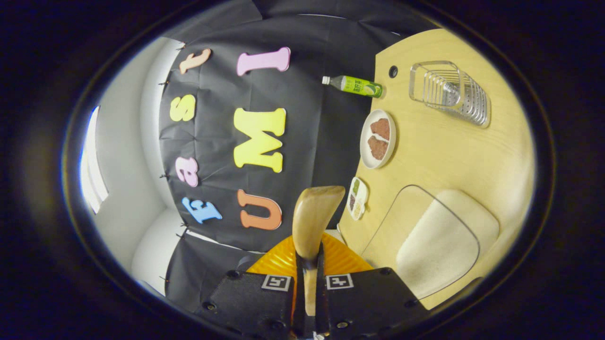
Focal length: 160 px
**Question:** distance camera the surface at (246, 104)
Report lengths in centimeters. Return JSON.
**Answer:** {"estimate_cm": 65.5}

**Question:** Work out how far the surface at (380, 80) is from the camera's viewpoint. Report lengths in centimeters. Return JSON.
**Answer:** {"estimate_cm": 44.4}

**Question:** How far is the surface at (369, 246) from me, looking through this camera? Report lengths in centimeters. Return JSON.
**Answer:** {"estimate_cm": 45.0}

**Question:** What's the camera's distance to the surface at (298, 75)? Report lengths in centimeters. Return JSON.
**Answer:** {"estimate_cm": 55.6}

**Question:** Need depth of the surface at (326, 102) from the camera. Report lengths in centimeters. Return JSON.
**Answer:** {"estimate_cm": 61.3}

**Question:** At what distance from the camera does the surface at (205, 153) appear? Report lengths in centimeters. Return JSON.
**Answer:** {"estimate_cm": 77.8}

